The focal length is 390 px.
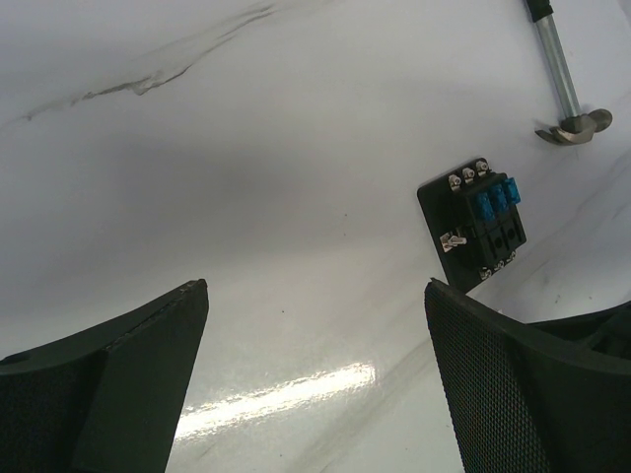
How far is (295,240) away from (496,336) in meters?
0.15

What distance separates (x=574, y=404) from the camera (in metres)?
0.06

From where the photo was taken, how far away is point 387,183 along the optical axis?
0.26 metres

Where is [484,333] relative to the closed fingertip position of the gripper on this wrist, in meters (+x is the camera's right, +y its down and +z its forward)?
(0.048, 0.006, -0.055)

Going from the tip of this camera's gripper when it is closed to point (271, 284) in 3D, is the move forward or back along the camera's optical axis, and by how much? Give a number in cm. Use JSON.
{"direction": "forward", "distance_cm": 7.3}

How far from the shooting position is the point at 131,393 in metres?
0.09

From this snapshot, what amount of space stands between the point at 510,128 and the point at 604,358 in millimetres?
280

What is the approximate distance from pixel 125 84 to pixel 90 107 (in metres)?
0.02

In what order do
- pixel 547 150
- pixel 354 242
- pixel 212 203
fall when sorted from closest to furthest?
pixel 212 203, pixel 354 242, pixel 547 150

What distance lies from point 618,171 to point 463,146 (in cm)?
21.0

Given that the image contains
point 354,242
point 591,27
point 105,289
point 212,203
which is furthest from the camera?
point 591,27

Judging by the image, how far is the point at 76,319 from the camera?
18.1cm

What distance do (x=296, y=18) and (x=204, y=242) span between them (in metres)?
0.14

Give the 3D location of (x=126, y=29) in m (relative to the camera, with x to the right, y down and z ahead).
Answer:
(-0.094, -0.104, 0.191)

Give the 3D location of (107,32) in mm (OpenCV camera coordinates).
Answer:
(-102, -101, 187)

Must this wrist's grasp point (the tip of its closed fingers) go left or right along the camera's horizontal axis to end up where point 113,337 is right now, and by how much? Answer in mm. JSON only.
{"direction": "left", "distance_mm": 41}

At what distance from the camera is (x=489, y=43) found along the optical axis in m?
0.30

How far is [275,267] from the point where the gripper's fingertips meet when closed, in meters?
0.08

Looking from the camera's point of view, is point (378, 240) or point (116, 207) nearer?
point (116, 207)

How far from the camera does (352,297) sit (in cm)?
24.6

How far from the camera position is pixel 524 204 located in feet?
1.04

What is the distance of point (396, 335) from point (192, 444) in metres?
0.14

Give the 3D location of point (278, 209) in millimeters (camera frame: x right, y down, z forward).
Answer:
(-21, -17, 225)

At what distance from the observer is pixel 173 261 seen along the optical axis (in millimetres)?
200

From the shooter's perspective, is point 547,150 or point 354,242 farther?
point 547,150

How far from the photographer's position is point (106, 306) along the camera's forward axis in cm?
18.7

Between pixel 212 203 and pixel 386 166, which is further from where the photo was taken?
pixel 386 166
